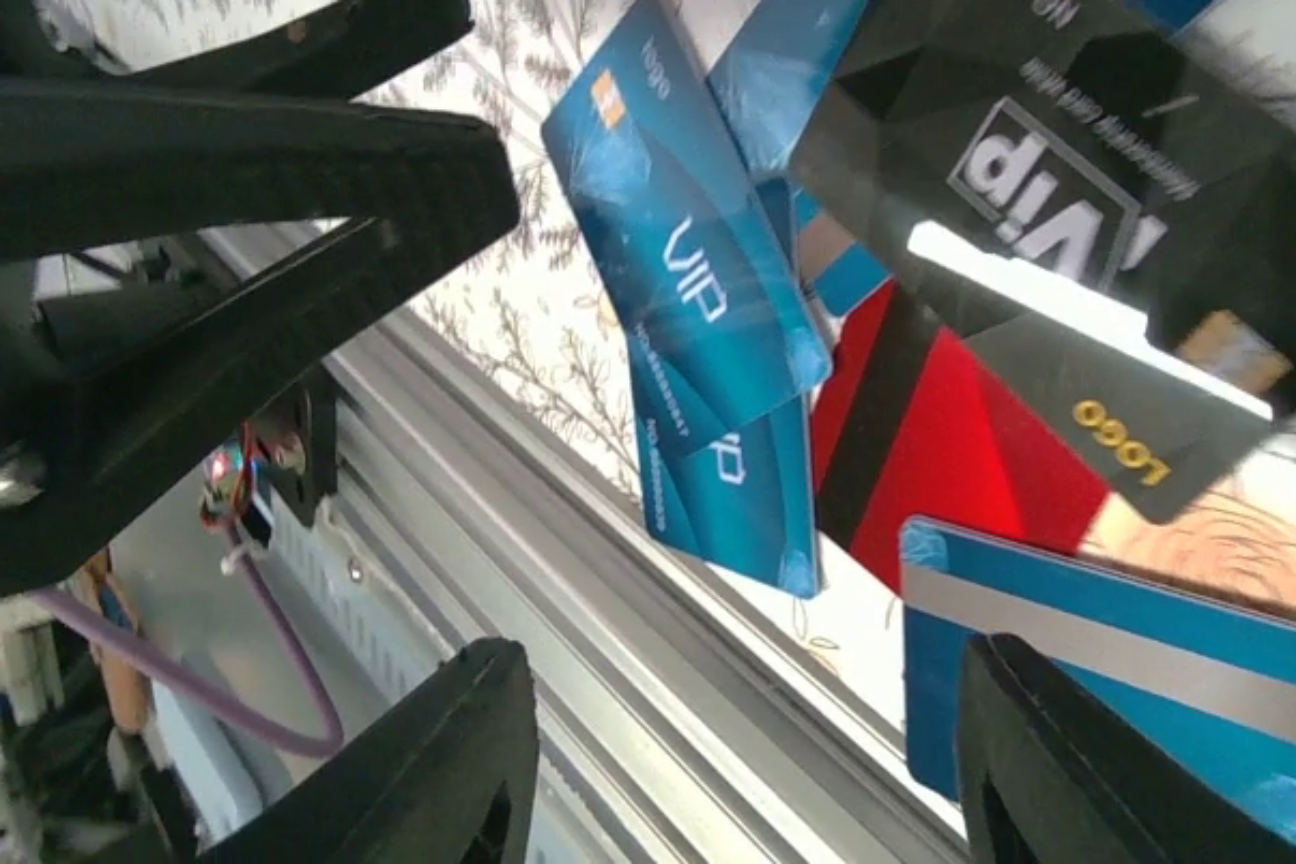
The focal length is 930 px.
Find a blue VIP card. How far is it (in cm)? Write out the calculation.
Pixel: (725, 347)
Edges: (591, 59), (748, 422)
Apparent size = sqrt((748 - 591)^2 + (422 - 59)^2) = 395 px
Real size: about 8.6 cm
Depth = focal length * real size / apparent size = 930 * 8.6 / 395 = 20.2 cm
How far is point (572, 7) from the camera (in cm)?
20.2
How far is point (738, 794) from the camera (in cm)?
21.7
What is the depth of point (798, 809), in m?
0.20
